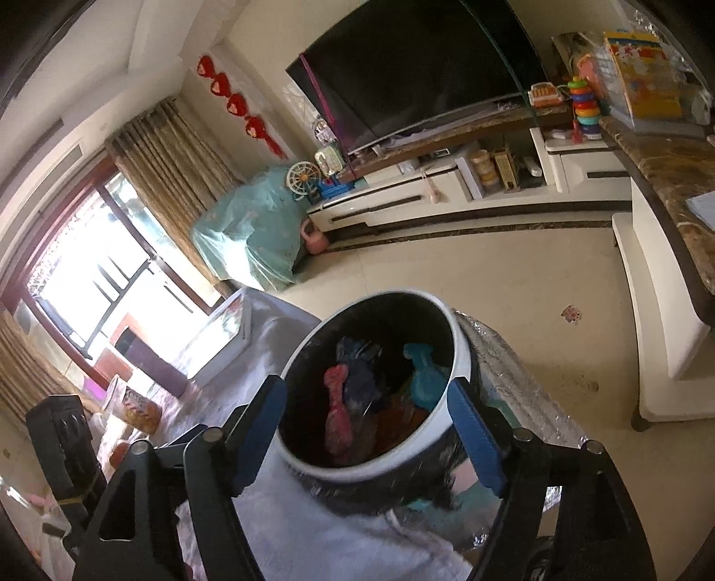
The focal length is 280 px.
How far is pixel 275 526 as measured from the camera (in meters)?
0.18

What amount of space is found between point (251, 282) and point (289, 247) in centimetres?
41.1

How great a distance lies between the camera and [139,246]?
6.041 ft

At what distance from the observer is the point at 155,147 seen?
64.24 inches

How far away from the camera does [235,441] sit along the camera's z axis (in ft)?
0.23

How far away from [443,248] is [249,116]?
169.4 centimetres

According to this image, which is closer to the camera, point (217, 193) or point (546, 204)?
point (546, 204)

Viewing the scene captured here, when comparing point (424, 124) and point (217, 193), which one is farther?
point (217, 193)

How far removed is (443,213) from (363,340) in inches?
43.99

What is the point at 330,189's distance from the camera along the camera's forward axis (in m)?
1.61

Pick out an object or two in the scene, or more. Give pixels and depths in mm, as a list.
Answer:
- tiled floor [514,277]: 831 mm
- pink wrapper [338,411]: 259 mm
- sticker [571,314]: 612 mm

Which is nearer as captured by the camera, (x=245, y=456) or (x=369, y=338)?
(x=245, y=456)

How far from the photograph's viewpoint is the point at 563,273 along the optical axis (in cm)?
71.0

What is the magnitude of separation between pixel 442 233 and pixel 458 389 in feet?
4.16

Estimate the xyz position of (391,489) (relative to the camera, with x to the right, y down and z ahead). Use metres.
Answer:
(0.019, 0.121, 0.156)

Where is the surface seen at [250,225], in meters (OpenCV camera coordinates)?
(-0.755, -0.558, 1.703)

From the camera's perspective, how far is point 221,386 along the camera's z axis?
0.41m

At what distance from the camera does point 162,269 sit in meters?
2.02
